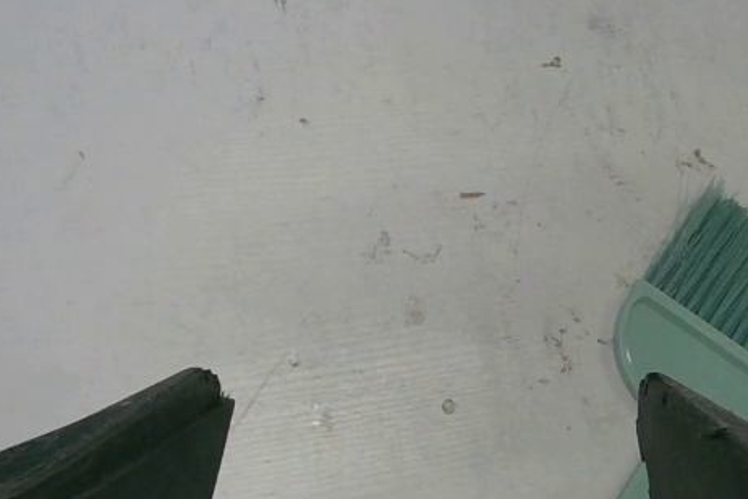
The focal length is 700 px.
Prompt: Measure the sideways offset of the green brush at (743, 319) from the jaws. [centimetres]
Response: Around 15.2 centimetres right.

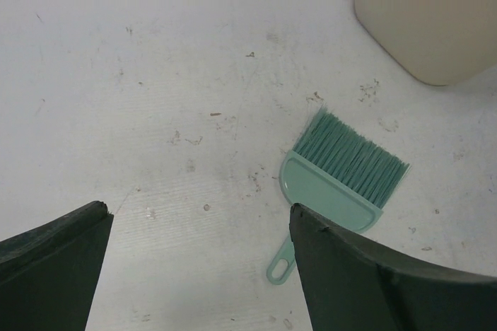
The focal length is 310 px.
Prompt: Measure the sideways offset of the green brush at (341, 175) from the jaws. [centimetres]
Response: Around 15.5 centimetres right.

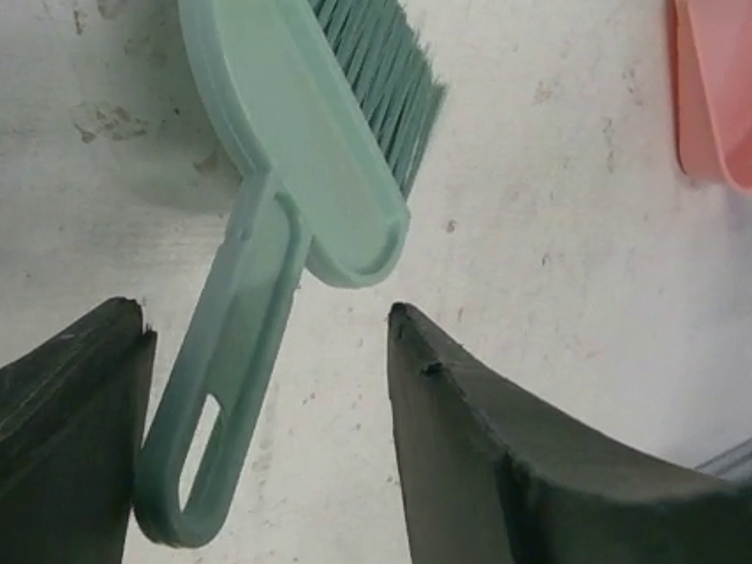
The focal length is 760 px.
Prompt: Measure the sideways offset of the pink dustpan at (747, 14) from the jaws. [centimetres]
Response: Around 27.0 centimetres right.

